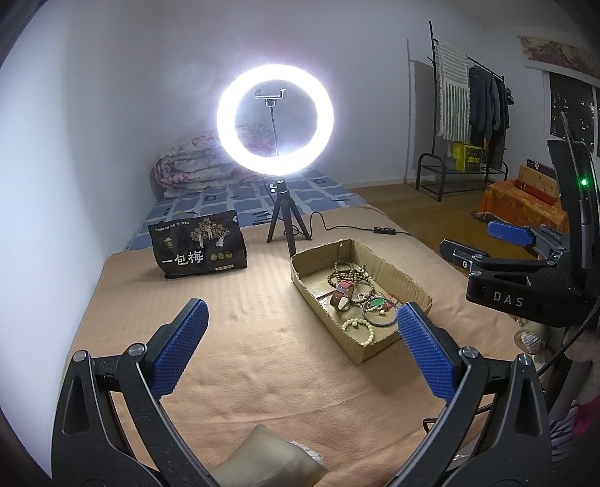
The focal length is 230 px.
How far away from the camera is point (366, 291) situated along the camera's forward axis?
1.510 feet

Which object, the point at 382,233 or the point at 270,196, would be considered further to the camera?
the point at 270,196

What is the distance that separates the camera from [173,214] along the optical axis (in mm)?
948

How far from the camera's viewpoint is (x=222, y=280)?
51.9cm

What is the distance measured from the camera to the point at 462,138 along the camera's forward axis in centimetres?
165.9

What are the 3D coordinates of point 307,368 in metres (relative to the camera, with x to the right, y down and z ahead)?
(0.011, 0.207, 0.319)

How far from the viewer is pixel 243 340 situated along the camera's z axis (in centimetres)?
36.9

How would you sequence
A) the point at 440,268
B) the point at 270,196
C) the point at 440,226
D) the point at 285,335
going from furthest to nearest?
the point at 440,226
the point at 270,196
the point at 440,268
the point at 285,335

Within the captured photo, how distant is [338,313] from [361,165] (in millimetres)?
1808

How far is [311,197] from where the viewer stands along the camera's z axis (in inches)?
39.96

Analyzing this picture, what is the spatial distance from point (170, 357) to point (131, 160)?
1122mm

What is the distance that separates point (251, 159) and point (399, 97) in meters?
1.97

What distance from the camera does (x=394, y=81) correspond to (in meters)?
1.64

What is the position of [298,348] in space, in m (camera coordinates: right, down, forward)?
(-0.004, 0.187, 0.352)

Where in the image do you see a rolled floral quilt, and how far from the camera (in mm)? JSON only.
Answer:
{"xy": [187, 168], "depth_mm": 1109}

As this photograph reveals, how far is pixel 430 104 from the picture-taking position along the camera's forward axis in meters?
1.84

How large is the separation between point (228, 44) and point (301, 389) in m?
1.87

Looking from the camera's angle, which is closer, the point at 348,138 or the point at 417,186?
the point at 348,138
